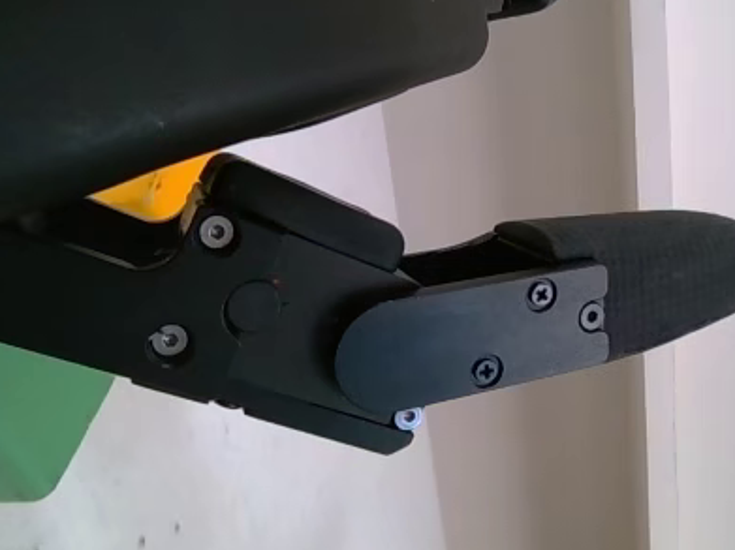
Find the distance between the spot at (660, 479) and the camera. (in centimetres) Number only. 64.8
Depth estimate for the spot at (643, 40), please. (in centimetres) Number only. 51.6
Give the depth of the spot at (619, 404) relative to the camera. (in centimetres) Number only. 65.8
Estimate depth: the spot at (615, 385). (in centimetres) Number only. 65.0
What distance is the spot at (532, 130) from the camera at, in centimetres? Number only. 57.2
